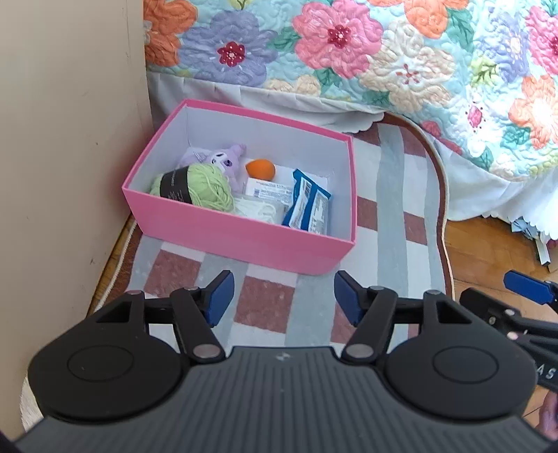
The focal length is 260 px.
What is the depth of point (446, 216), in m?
0.47
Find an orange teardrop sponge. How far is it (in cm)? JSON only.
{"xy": [260, 169], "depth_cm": 42.3}
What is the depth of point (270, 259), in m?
0.34
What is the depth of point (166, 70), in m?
0.35
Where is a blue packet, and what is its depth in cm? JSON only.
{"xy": [307, 214], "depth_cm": 38.6}
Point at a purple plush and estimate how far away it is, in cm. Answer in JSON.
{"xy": [225, 158], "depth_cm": 41.1}
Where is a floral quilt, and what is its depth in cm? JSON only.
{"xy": [471, 71], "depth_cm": 30.1}
